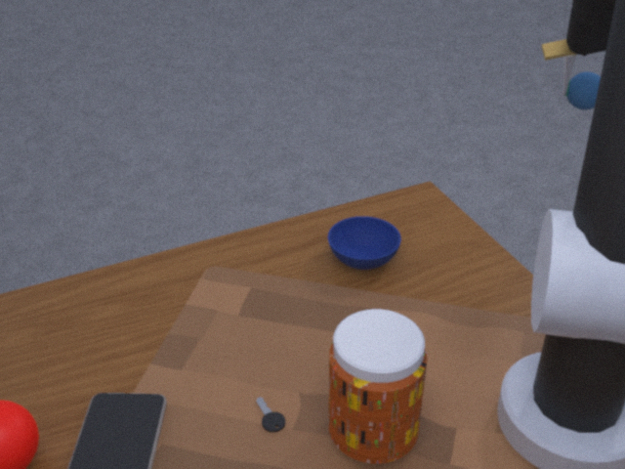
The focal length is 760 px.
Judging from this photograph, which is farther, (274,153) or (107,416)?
(274,153)

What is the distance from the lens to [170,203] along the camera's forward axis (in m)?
2.23

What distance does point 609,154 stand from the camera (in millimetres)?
556

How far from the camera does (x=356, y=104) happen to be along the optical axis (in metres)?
2.74

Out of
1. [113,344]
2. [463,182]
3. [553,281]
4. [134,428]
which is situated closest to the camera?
[553,281]

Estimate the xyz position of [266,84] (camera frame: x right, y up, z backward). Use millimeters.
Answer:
(-175, 565, -2877)

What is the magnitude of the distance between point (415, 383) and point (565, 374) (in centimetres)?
13.0

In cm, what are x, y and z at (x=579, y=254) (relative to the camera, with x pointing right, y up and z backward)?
(20.4, -1.5, -58.7)

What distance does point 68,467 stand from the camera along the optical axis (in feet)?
2.24

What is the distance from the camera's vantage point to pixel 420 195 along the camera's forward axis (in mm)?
1055

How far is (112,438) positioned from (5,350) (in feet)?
0.62

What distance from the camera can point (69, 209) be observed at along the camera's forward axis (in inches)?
86.84

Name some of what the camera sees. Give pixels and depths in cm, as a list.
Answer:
- ball (583, 90): 86.2 cm
- bowl (364, 241): 96.0 cm
- jar (376, 385): 63.5 cm
- key (270, 417): 73.6 cm

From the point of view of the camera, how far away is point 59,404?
0.75m

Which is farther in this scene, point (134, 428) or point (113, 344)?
point (113, 344)

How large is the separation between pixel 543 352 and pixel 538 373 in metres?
0.03

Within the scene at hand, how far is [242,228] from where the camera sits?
2128mm

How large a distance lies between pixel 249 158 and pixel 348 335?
182.0 cm
